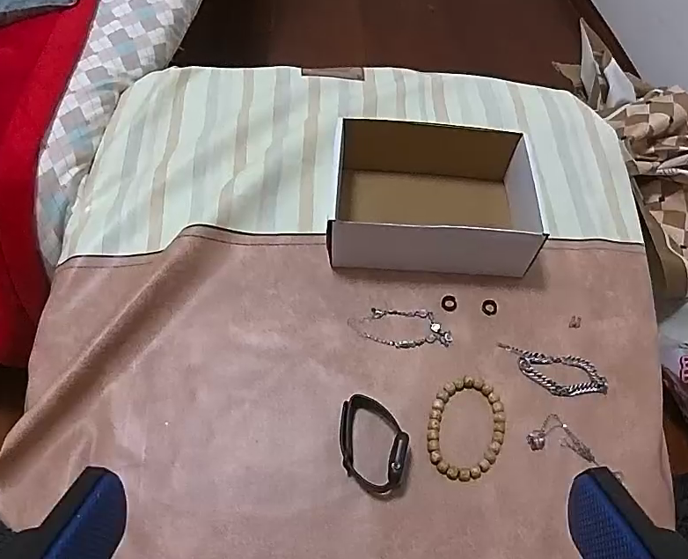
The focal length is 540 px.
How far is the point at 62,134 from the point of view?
51.9 centimetres

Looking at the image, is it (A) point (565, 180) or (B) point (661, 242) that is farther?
(B) point (661, 242)

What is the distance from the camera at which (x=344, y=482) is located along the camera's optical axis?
15.18 inches

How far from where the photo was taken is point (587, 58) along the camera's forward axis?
3.267ft

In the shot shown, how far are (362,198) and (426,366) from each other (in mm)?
177

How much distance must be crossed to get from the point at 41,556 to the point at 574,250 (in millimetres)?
514

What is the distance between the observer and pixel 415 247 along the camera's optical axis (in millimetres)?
446

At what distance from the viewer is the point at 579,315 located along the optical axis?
0.463 m

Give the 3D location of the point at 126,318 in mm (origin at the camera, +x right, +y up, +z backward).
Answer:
(-182, -31, -426)

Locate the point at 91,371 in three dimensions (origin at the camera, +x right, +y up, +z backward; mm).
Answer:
(-209, -74, -409)

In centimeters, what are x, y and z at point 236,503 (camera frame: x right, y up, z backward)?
(-8.1, -16.7, -37.4)

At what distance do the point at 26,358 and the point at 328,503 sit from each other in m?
0.510

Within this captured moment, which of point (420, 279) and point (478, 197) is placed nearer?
point (420, 279)

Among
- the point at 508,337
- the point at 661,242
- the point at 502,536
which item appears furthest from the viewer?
the point at 661,242

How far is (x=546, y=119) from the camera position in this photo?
0.583 meters

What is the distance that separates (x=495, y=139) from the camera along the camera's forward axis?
1.601ft

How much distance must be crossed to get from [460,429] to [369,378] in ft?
0.276

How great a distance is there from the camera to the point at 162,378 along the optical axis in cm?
42.0

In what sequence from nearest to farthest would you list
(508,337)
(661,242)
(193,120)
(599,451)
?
(599,451)
(508,337)
(193,120)
(661,242)

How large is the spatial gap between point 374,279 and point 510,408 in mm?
161

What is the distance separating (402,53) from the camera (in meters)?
1.340

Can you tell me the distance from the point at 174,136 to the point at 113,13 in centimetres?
28.7
